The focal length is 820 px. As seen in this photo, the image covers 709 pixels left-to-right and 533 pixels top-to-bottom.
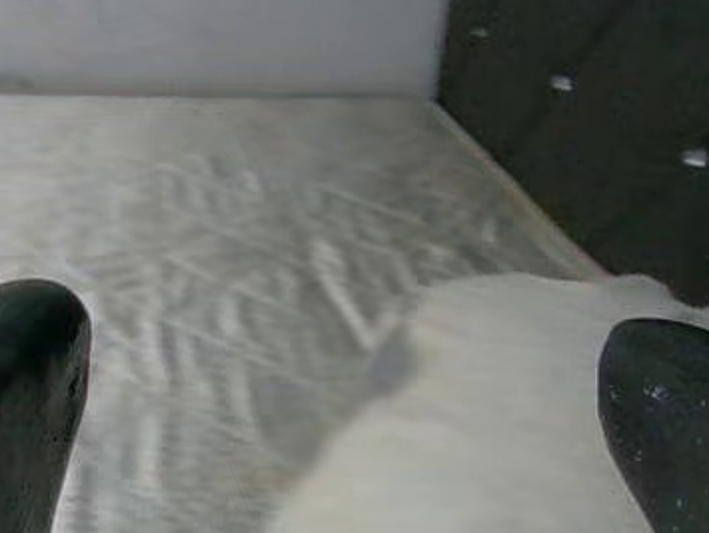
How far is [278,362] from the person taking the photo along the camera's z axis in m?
0.776

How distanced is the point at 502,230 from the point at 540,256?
0.070m

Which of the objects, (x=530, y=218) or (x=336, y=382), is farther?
(x=530, y=218)

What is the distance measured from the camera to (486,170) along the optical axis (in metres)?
1.225

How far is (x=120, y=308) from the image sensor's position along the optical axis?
0.819 m

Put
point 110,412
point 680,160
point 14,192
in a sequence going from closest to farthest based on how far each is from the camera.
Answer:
point 110,412 < point 680,160 < point 14,192

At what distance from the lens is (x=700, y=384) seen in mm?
85

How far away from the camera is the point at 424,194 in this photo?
1.135 metres

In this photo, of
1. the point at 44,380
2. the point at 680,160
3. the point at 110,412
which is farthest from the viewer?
the point at 680,160

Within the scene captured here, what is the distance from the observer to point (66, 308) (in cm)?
9.3

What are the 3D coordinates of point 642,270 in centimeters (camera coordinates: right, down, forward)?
(31.4, 0.5, 91.5)

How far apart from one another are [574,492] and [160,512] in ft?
1.051

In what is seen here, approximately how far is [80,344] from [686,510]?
0.229 feet

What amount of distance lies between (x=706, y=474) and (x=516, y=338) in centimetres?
48.4

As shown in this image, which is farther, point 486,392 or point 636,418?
point 486,392

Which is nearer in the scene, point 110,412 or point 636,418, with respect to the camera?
point 636,418

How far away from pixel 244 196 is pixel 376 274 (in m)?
0.240

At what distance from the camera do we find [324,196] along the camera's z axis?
109.5 centimetres

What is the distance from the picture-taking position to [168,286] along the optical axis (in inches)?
33.96

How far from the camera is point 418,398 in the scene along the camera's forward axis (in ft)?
1.659

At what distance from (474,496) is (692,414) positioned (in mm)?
348

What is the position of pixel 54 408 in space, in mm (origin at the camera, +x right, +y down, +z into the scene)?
(-33, 16, 87)

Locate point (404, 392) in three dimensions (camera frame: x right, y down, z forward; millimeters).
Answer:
(31, 80, 521)
